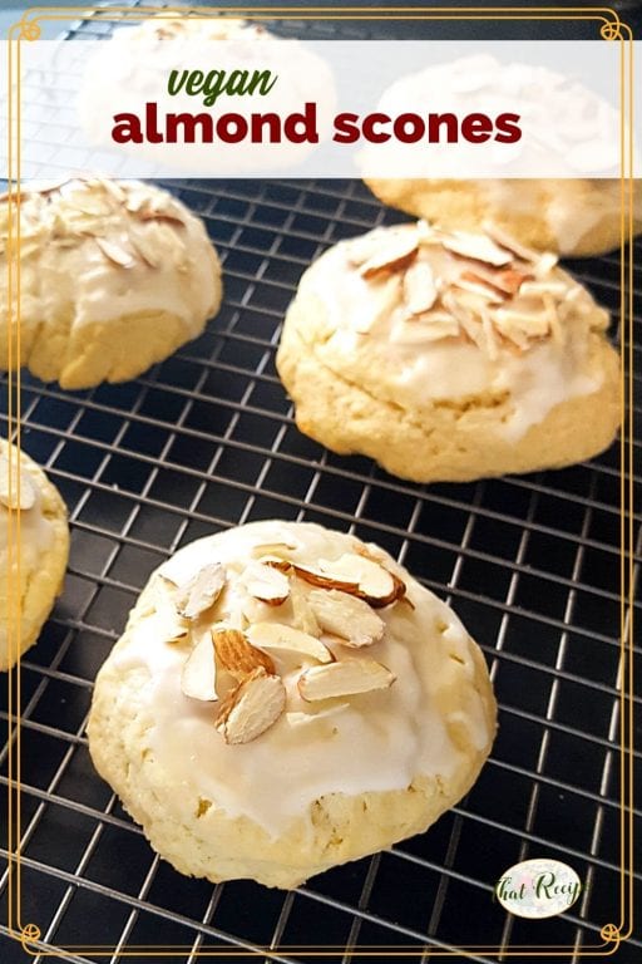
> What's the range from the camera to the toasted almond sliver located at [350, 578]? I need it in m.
The depth is 0.281 m.
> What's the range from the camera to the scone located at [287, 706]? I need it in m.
The depth is 0.265 m.
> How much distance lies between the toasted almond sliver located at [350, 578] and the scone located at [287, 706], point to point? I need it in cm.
Around 2.8 cm, point to point.
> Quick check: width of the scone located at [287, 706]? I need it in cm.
The scone located at [287, 706]: about 6.8 cm.
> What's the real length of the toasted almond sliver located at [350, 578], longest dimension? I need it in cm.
Best guess, 2.5 cm.
